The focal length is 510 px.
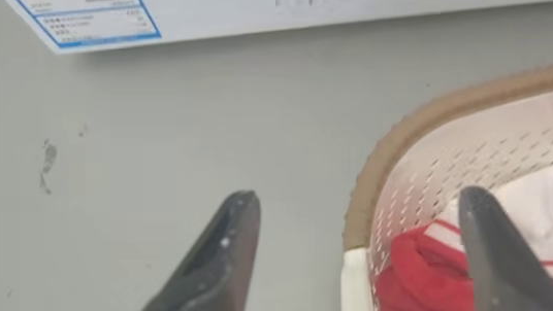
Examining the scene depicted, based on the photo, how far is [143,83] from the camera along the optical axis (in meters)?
0.418

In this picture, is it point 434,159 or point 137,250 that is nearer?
point 434,159

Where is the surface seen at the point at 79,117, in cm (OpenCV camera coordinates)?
(-14.6, -2.8, 41.5)

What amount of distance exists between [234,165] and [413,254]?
15.1cm

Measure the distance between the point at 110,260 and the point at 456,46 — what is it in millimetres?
304

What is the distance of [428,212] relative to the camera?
1.048 ft

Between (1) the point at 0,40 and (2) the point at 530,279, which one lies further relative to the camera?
(1) the point at 0,40

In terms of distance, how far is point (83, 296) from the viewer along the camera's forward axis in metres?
0.367

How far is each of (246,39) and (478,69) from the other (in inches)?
7.38

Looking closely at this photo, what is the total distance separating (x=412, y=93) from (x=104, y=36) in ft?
0.736

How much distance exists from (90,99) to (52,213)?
0.091 m

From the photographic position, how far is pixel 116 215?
384 mm

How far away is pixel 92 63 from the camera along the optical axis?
1.411 ft

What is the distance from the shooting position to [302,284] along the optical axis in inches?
13.67

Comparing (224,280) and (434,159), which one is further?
(434,159)

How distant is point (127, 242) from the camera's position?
376mm

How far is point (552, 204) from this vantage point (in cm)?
28.6

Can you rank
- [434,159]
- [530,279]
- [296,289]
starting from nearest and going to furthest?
1. [530,279]
2. [434,159]
3. [296,289]

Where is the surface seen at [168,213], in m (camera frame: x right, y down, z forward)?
(-0.075, 0.042, 0.379)

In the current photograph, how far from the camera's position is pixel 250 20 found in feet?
1.218

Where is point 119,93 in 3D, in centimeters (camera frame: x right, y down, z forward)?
(-11.8, -4.8, 41.8)

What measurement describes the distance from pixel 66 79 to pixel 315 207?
0.221m

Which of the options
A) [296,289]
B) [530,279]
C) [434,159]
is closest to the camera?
[530,279]
